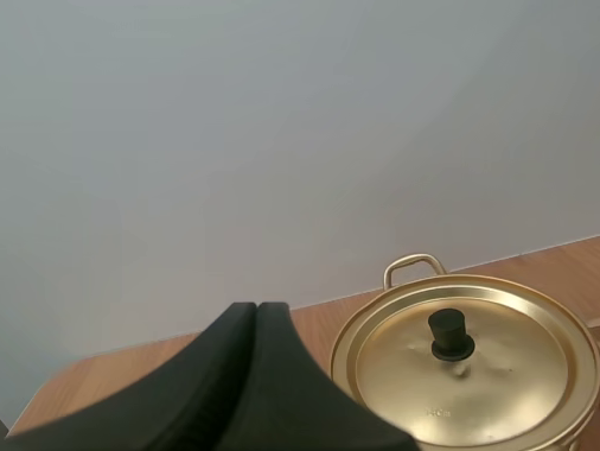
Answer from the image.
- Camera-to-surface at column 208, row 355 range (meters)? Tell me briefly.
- The surface at column 208, row 355 sits 0.09m from the camera.
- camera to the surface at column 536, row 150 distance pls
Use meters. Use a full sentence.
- The camera is separated from the surface at column 536, row 150 by 0.46m.
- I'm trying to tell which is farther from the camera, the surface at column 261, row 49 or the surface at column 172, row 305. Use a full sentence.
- Of the surface at column 261, row 49 and the surface at column 172, row 305, the one sitting further away is the surface at column 172, row 305.
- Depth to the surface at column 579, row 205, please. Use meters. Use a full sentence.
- The z-distance from the camera to the surface at column 579, row 205 is 0.48m.
